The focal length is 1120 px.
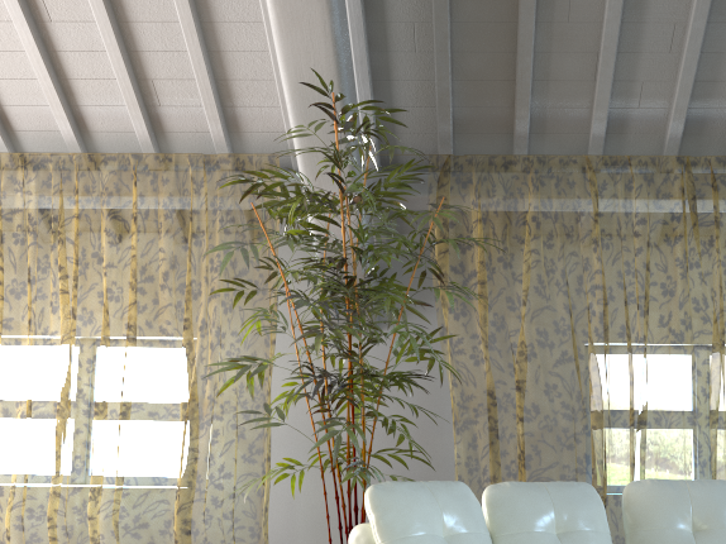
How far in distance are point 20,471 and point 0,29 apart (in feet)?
30.5

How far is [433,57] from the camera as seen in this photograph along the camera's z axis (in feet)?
19.4

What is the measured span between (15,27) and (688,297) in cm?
677

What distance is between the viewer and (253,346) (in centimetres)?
1365

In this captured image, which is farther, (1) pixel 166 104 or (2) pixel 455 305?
(2) pixel 455 305

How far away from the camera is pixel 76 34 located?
5.98m

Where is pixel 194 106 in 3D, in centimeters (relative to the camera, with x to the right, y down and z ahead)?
(-93, -92, 635)

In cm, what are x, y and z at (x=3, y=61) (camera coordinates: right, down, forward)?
(-192, -113, 618)

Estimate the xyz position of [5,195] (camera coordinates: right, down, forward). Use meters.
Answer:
(-4.57, -0.98, 14.80)

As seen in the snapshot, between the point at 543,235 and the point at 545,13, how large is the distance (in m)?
6.90

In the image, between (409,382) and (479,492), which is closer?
(409,382)

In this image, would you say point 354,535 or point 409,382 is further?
point 409,382

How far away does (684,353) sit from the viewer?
1145cm

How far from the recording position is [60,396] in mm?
20466

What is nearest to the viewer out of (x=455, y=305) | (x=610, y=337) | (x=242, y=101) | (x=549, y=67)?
(x=549, y=67)

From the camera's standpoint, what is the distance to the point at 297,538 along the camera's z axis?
22.6 feet

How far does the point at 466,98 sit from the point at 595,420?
10182 millimetres

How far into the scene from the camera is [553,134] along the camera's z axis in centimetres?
631

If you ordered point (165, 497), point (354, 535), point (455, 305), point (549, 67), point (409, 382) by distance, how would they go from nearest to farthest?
point (354, 535), point (409, 382), point (549, 67), point (455, 305), point (165, 497)

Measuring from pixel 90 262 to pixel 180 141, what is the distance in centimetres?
805

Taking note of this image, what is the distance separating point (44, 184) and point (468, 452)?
6.62m

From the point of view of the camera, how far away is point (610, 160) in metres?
12.1

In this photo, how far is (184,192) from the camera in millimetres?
14016
